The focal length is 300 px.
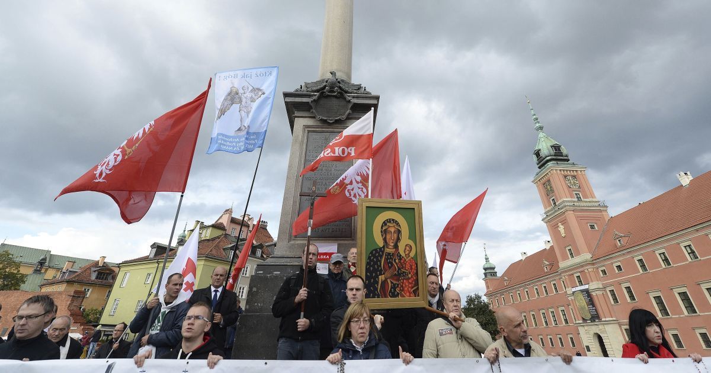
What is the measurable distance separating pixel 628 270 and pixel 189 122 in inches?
2043

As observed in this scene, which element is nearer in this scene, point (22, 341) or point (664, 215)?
point (22, 341)

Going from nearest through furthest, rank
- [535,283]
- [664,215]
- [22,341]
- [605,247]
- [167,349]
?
1. [22,341]
2. [167,349]
3. [664,215]
4. [605,247]
5. [535,283]

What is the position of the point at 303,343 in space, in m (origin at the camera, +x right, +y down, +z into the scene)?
(-0.64, 1.94, 3.67)

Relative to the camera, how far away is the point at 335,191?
6.02 metres

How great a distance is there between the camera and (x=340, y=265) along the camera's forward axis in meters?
4.57

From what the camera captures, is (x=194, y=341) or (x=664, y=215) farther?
(x=664, y=215)

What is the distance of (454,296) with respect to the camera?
10.9 feet

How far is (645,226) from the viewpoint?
1535 inches

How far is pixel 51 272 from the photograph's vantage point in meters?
58.1

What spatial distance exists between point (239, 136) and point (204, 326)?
3.27 meters

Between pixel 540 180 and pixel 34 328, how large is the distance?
233 feet

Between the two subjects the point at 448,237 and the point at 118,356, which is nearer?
the point at 118,356

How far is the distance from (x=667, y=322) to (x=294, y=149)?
47.1 meters

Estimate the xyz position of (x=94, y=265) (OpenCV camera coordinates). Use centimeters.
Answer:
(-3731, 1131, 4259)

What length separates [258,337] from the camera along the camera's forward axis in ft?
14.9

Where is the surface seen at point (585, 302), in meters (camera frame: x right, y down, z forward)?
(33.86, 17.08, 43.94)

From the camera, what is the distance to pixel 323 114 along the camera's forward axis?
7.60 m

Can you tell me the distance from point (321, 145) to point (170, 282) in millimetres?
4309

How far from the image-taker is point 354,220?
6297mm

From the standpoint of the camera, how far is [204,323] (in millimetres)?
2871

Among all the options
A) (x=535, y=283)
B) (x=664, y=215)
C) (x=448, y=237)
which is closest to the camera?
(x=448, y=237)

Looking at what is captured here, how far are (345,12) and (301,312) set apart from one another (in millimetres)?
10788
